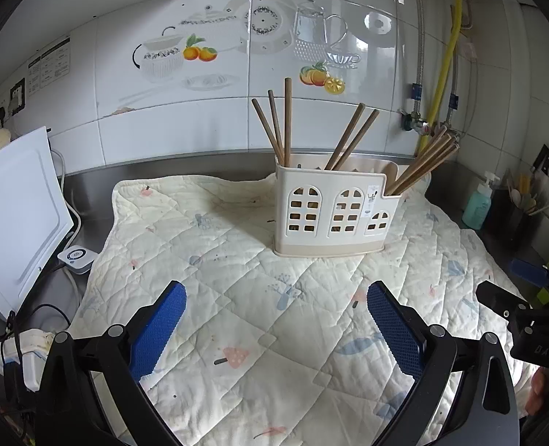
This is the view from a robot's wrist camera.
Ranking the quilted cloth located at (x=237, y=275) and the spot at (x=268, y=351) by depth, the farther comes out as the quilted cloth located at (x=237, y=275).
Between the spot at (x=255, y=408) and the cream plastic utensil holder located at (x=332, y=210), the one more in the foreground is the spot at (x=255, y=408).
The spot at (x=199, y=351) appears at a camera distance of 20.6 centimeters.
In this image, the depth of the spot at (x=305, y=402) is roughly 16.5 centimeters.
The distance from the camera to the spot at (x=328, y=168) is 27.8 centimeters.
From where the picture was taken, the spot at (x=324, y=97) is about 40.3 centimeters away.
